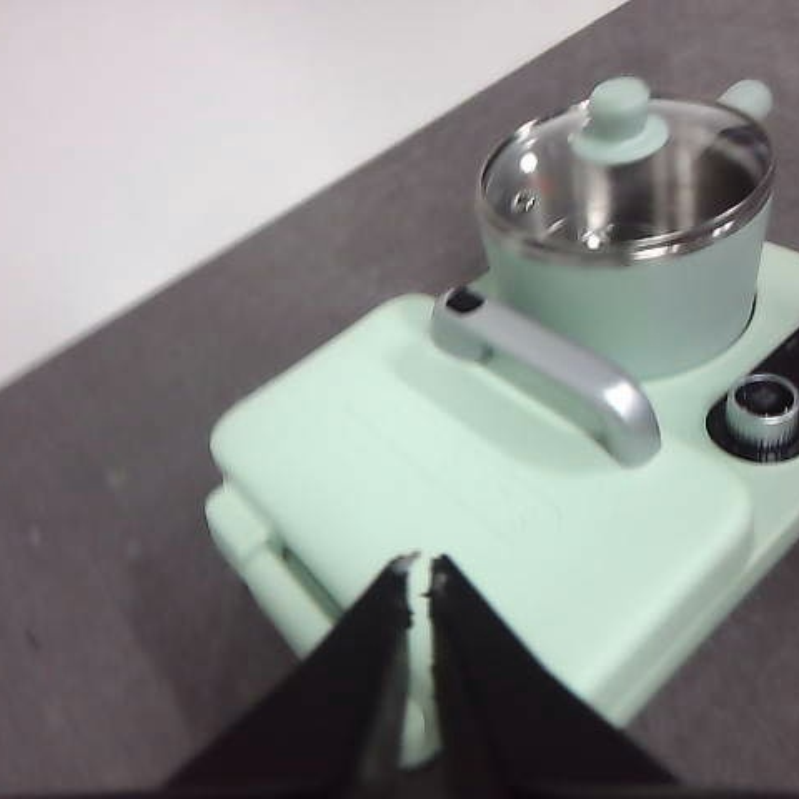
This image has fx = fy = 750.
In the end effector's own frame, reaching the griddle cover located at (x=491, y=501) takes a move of 0.032 m right, 0.096 m down and 0.206 m forward.
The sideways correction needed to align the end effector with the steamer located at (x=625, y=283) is 0.101 m right.
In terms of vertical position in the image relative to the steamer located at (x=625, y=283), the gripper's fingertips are further down.
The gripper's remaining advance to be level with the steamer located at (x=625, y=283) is 0.270 m.
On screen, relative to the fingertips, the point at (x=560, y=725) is lower.
